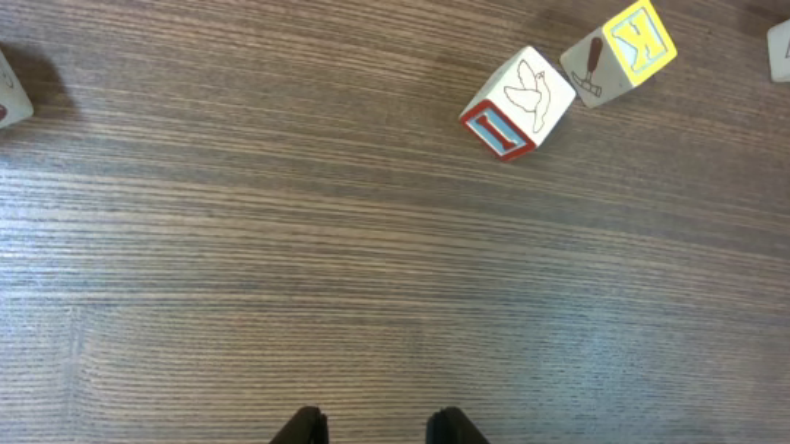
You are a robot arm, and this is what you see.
Is the bird cube seen at x=517, y=108 on the gripper's right or left side?
right

Looking through the wrist camera, do I go up or down to face the bird cube seen at x=517, y=108 head-on?
up

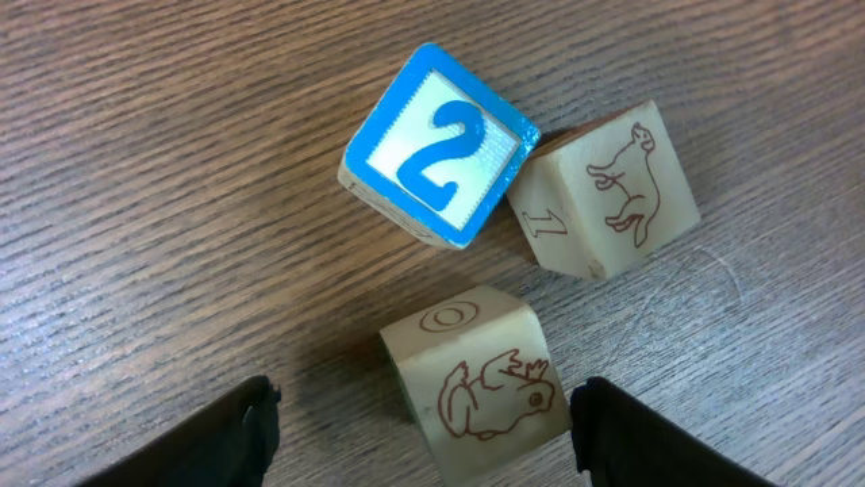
Looking through the wrist camera, do I go up or down to face the blue-faced cube head-on?
up

